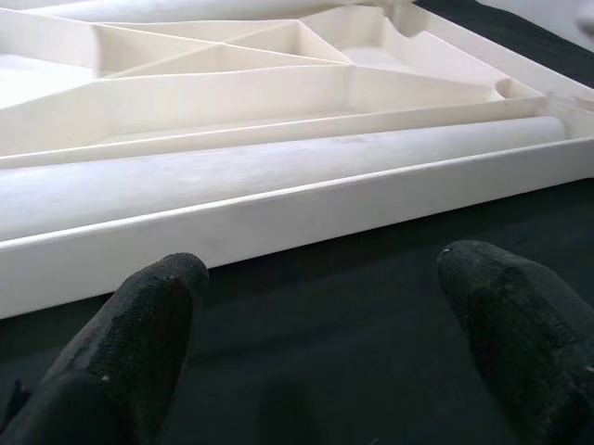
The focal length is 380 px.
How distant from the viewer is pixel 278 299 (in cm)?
16.7

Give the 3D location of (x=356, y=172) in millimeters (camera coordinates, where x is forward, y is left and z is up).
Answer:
(170, -26, 22)

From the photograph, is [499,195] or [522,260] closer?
[522,260]

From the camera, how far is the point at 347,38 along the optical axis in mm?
380

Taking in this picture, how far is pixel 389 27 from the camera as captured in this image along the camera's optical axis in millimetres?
388

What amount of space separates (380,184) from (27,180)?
13.6 cm

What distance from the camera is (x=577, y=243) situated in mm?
211

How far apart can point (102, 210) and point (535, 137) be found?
22.6 cm

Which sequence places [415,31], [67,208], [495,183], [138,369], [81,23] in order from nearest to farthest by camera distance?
[138,369], [67,208], [495,183], [81,23], [415,31]

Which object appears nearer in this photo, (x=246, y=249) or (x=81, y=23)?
(x=246, y=249)

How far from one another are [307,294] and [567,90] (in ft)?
0.76

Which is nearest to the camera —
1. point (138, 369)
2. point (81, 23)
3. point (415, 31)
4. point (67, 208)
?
point (138, 369)

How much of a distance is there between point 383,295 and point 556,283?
108 millimetres

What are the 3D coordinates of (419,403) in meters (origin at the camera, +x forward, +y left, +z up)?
(0.141, -0.045, -0.068)

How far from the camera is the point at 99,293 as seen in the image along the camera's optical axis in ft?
0.45

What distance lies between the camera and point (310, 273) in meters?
0.18

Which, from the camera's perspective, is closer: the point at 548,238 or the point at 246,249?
the point at 246,249

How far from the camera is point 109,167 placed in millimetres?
146

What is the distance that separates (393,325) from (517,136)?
13.3 cm

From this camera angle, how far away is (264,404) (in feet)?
0.45

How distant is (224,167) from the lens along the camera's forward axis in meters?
0.15

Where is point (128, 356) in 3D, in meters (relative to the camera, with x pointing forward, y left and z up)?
(0.062, 0.028, -0.022)

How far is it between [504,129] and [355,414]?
173 mm
